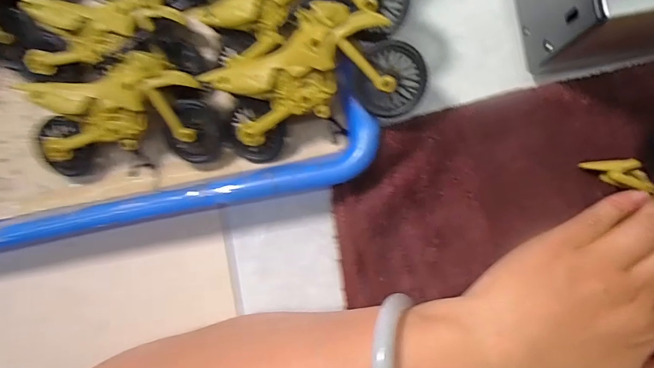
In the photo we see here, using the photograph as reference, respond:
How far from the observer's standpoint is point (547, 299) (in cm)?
19.6

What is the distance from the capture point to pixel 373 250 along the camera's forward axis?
0.774 ft

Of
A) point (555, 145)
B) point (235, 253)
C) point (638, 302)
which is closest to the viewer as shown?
point (638, 302)

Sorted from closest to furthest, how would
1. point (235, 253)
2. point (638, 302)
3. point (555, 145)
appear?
1. point (638, 302)
2. point (555, 145)
3. point (235, 253)

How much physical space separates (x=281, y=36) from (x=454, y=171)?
0.121m

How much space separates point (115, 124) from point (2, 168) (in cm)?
11.0

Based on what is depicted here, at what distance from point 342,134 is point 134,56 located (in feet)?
0.401

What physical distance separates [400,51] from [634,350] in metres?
0.172

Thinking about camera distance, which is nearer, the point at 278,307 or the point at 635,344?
the point at 635,344

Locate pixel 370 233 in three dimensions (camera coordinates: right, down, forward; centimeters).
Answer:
(2.4, 2.8, 23.4)

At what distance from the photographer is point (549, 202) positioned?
0.761 feet

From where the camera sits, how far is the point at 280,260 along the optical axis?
254mm

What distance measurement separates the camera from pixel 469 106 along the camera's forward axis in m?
0.228

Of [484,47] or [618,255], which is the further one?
[484,47]

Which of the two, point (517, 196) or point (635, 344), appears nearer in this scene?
point (635, 344)

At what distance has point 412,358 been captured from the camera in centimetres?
18.7

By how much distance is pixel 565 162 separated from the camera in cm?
23.0

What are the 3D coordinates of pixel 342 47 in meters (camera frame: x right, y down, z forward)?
(0.007, -0.066, 0.201)

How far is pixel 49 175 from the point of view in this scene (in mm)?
268

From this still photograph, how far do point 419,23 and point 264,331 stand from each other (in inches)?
7.83

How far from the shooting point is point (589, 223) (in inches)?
8.20

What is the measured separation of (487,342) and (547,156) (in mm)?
106

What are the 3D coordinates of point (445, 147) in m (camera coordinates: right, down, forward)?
(0.065, -0.020, 0.231)
